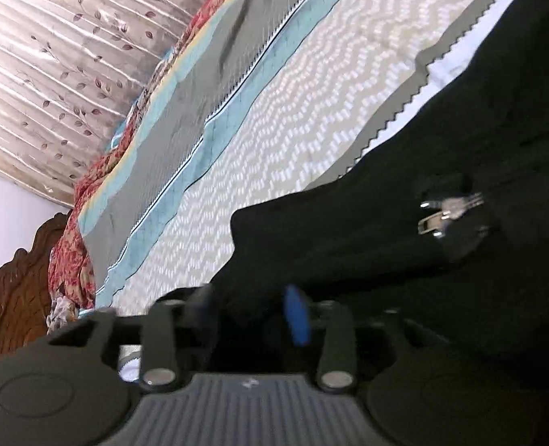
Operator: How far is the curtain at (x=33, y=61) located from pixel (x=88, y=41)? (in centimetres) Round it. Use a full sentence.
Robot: The 3D distance between the curtain at (x=33, y=61) and pixel (x=88, y=41) comes to 30 cm.
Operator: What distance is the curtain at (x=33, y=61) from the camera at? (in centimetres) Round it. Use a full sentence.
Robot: The camera sees the curtain at (x=33, y=61) at a depth of 86 cm.
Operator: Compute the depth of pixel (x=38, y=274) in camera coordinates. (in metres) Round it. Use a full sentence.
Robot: Relative to the camera, pixel (x=38, y=274) sits at a depth of 1.03 m.
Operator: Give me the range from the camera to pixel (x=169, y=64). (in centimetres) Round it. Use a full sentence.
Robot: Pixel (x=169, y=64) is at a depth of 83 cm.
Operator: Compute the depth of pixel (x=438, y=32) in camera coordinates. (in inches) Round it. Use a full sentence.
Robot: From where the picture was taken, pixel (x=438, y=32) is about 6 in away.
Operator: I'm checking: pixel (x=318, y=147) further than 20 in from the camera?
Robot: No.
